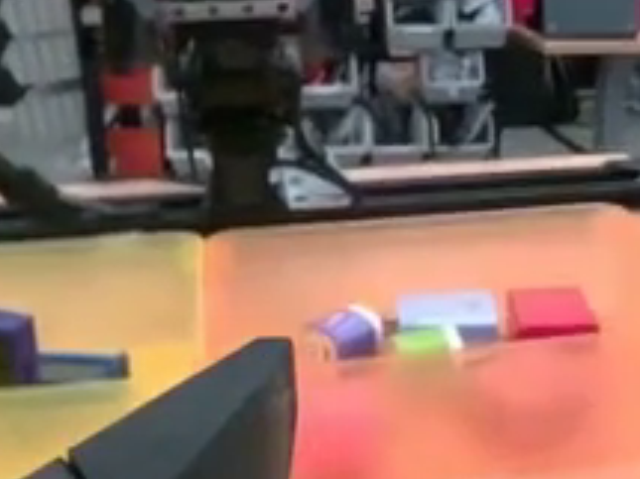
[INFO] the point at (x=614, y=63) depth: 257 centimetres
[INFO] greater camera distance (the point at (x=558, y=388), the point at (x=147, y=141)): the point at (x=147, y=141)
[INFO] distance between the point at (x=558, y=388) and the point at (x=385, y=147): 201 centimetres
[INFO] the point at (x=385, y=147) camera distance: 240 centimetres
